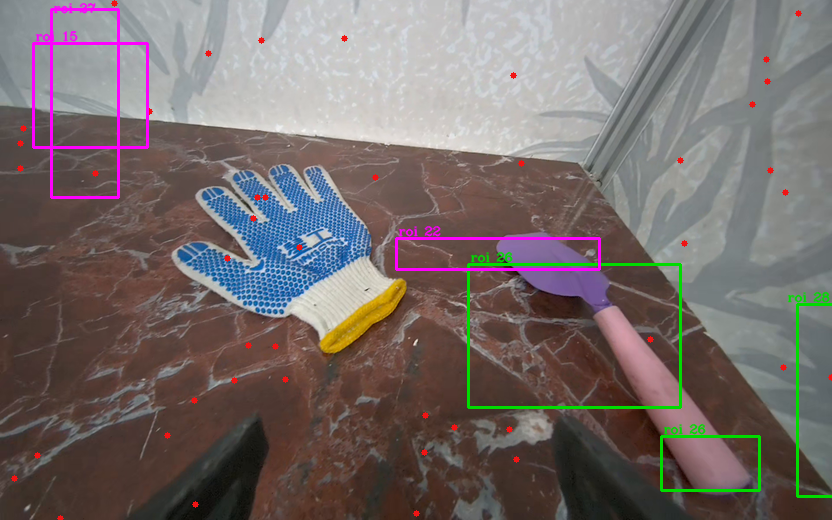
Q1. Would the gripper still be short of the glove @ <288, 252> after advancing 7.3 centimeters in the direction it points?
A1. Yes.

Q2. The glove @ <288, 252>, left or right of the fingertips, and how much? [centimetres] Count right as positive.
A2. -9.5

